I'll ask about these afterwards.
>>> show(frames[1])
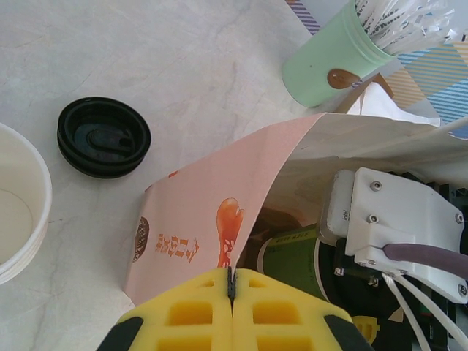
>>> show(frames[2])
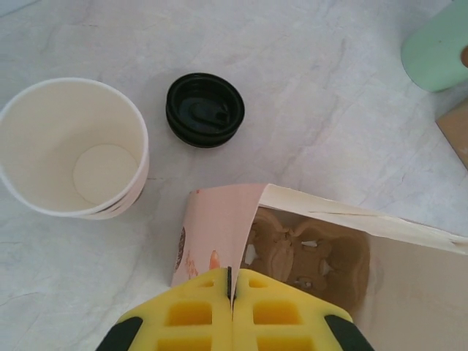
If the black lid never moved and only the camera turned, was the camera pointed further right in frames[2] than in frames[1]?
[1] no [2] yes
[1] no
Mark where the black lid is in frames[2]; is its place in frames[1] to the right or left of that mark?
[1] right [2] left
[2] left
